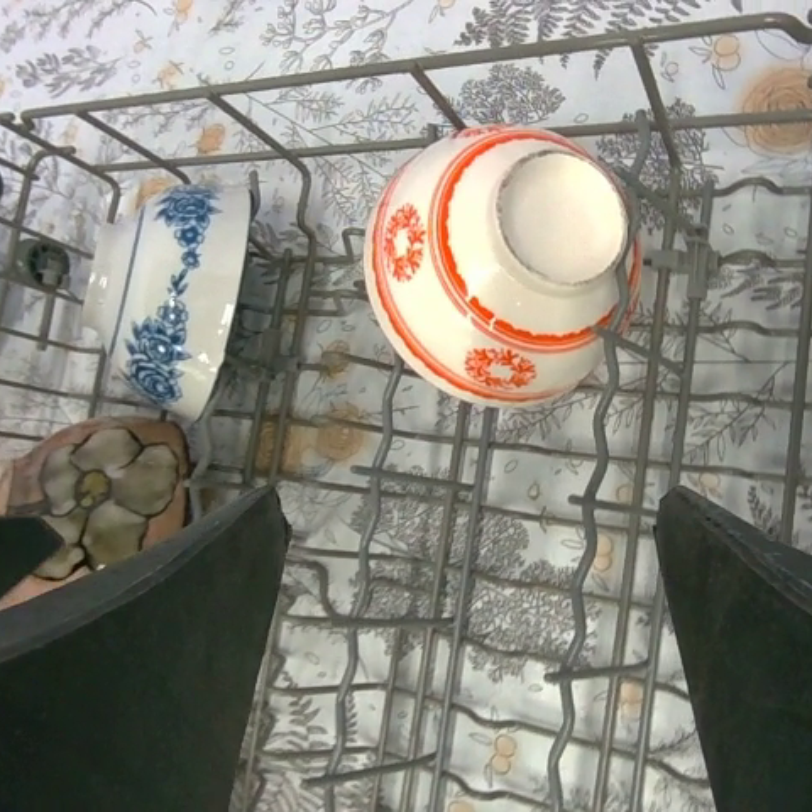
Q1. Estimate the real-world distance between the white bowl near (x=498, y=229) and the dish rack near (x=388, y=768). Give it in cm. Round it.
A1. 24 centimetres or so.

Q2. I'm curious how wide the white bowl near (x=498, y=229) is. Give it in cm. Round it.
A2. It's about 9 centimetres across.

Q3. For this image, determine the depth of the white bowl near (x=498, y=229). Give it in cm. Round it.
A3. About 24 centimetres from the camera.

